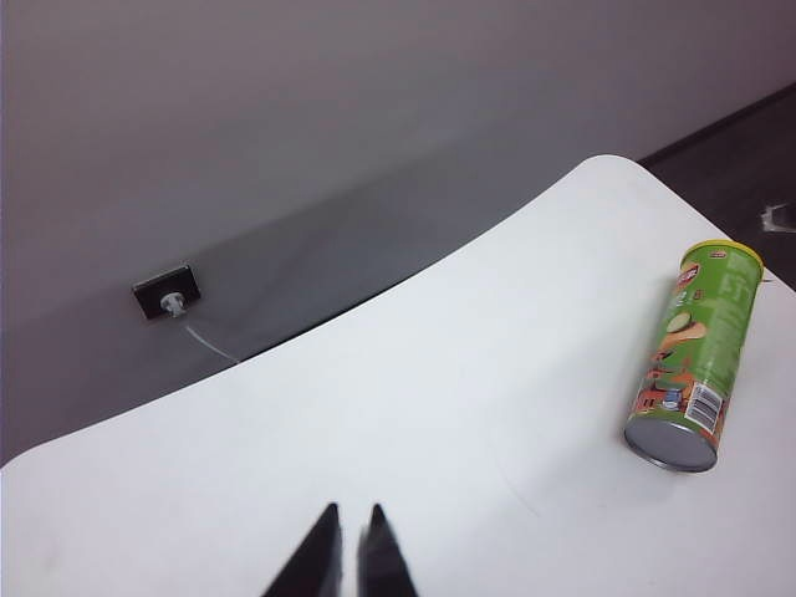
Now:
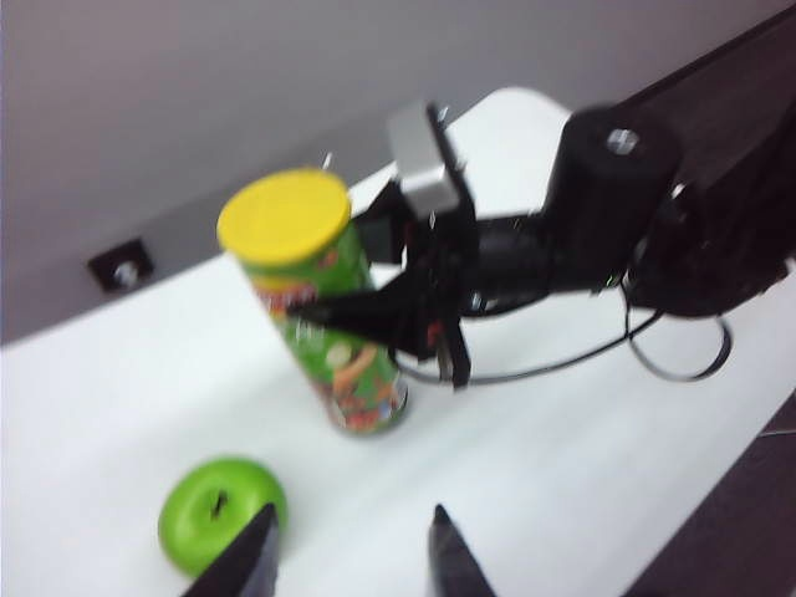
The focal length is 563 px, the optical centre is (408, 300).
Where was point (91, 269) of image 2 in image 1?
[137, 298]
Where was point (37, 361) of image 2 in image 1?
[94, 454]
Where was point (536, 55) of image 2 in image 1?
[610, 92]
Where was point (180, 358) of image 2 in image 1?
[248, 462]
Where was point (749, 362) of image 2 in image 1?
out of view
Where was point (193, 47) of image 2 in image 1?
[268, 84]
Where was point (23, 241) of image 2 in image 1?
[71, 271]
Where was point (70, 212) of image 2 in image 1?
[123, 243]
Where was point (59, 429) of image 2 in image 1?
[115, 541]
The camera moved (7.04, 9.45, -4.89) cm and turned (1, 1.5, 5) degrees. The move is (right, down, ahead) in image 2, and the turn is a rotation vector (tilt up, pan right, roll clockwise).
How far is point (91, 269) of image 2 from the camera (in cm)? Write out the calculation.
Same point in image 1: (137, 298)
Lens distortion: small
With the camera's turn undone = (137, 298) rotated by (-1, -1.5, -5) degrees = (120, 332)
Disparity in y = 332 − 269 = 63 px
Pixels from centre = 332 − 300 = 32 px
Depth = (focal length × move down − pixels from centre × move ahead) ÷ disparity = (563 × 9.45 − 32 × (-4.89)) ÷ 63 = (5320.35 − (-156.48)) ÷ 63 = 5476.83 ÷ 63 = 86.9 cm
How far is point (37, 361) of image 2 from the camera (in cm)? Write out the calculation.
Same point in image 1: (94, 454)
Lens distortion: small
With the camera's turn undone = (94, 454) rotated by (-1, -1.5, -5) degrees = (88, 495)
Disparity in y = 495 − 361 = 134 px
Pixels from centre = 495 − 300 = 195 px
Depth = (focal length × move down − pixels from centre × move ahead) ÷ disparity = (563 × 9.45 − 195 × (-4.89)) ÷ 134 = (5320.35 − (-953.55)) ÷ 134 = 6273.9 ÷ 134 = 46.8 cm
